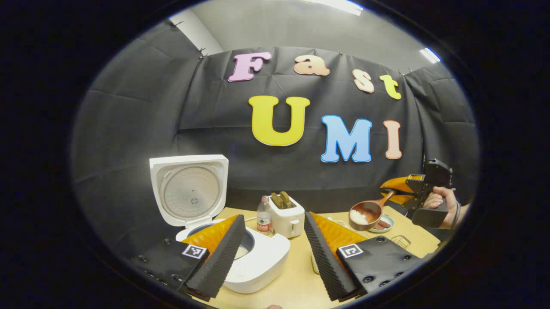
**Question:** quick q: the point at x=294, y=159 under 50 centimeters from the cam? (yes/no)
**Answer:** no

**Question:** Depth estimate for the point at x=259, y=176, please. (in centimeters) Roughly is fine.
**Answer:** about 82 centimeters

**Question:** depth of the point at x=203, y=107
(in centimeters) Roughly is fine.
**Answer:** about 78 centimeters

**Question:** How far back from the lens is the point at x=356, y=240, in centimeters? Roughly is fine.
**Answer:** about 7 centimeters

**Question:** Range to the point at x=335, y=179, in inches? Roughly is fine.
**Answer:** about 32 inches

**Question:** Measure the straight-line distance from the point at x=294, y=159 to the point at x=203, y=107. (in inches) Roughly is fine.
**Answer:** about 28 inches

